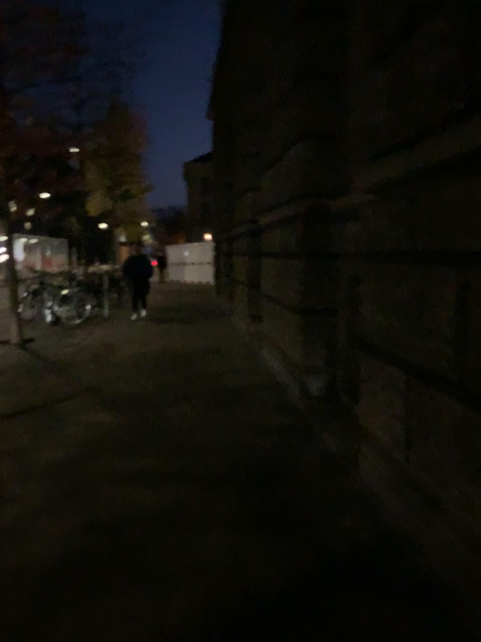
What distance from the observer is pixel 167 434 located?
4.02 meters

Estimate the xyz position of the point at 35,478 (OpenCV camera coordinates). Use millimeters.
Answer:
(-1244, 1004, 3271)

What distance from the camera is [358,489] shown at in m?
2.99

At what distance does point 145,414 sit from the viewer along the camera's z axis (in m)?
4.56

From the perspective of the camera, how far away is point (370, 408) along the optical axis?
3000 mm

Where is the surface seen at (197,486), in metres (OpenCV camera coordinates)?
(-0.24, 0.99, 3.10)

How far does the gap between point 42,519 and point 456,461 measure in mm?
2023

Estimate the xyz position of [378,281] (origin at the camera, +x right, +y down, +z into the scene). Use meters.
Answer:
(0.73, -0.17, 2.82)

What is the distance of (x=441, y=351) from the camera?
215cm

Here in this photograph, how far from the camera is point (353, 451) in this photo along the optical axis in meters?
3.37

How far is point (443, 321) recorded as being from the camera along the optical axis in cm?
212

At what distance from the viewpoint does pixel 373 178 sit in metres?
2.76

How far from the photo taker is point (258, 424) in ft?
13.8

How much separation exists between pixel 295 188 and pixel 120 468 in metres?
2.85
